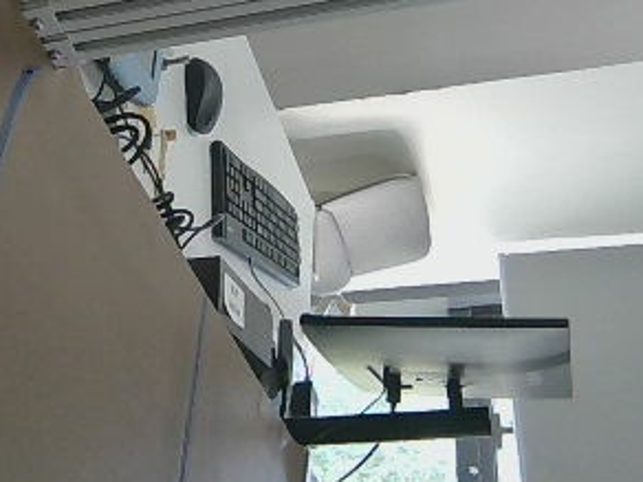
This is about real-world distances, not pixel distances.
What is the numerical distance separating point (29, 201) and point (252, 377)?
0.537 m

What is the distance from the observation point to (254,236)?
156.7 cm

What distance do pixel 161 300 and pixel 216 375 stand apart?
163mm

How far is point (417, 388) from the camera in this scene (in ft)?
5.203

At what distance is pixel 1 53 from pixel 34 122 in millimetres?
59

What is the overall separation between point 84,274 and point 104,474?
152 mm

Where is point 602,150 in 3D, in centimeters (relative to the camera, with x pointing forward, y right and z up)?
(279.0, 72.4, 24.0)

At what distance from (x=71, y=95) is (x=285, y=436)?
65.1 cm

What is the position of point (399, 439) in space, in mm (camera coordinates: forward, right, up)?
(1492, 106, -276)

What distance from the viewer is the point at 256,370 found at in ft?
4.578

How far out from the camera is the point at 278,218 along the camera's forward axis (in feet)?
5.612

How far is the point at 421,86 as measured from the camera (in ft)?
8.564

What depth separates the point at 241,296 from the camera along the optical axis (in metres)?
1.299

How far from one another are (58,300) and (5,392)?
0.100 m

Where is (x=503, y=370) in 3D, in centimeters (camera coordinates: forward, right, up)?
(142.7, 23.7, -17.1)

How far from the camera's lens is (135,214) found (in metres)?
0.880

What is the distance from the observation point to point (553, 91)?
2594 millimetres

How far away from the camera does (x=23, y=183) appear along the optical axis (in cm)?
68.0
